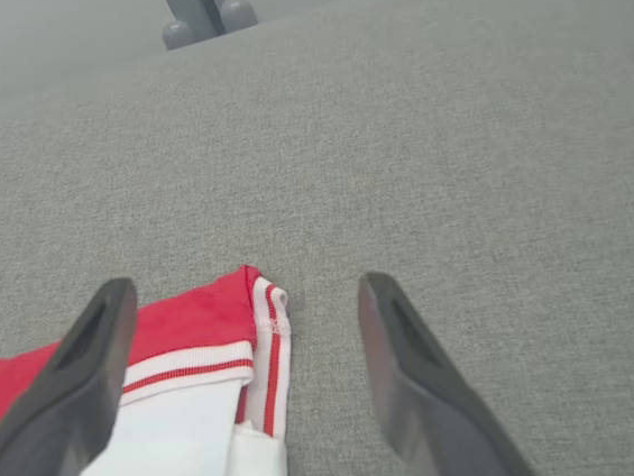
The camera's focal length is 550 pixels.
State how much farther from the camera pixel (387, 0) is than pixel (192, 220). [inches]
Pixel (387, 0) is farther from the camera than pixel (192, 220) by 3.4in.
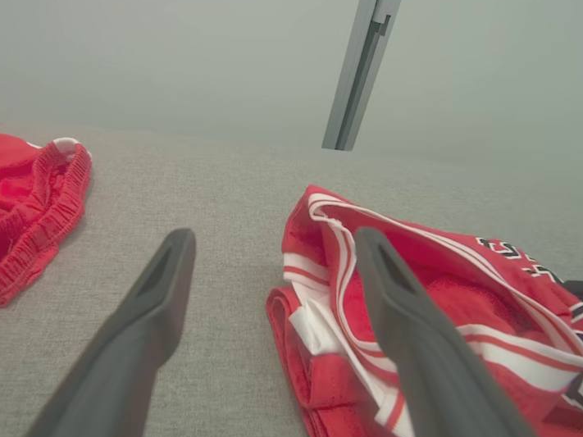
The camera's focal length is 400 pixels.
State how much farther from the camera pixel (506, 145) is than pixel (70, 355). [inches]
Pixel (506, 145) is farther from the camera than pixel (70, 355) by 26.1in.
